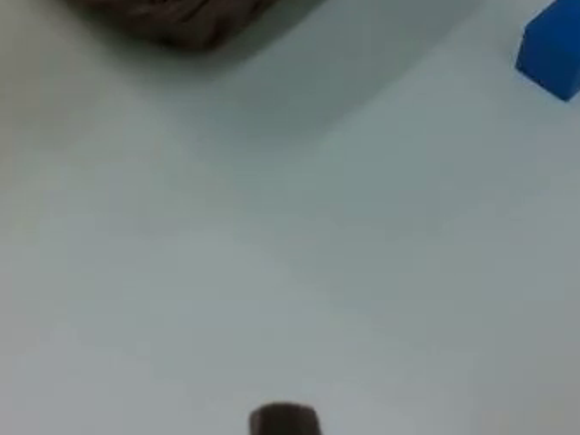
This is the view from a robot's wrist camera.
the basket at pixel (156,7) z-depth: 40.4 centimetres
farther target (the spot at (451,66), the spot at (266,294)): The spot at (451,66)
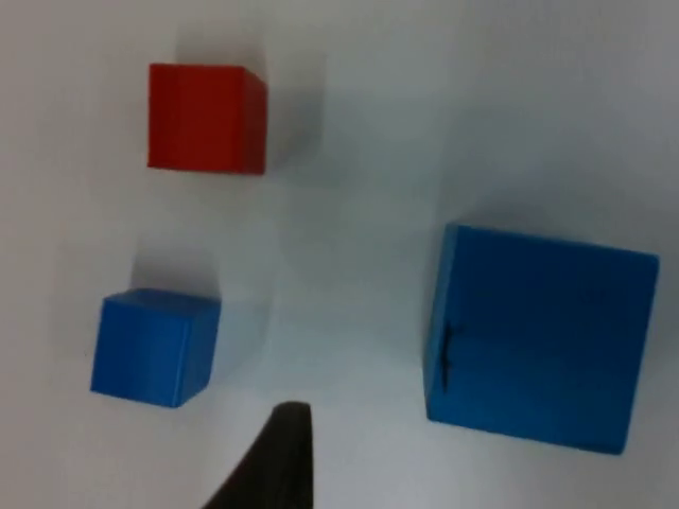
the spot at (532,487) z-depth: 22.6 centimetres
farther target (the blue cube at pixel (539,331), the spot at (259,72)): The spot at (259,72)
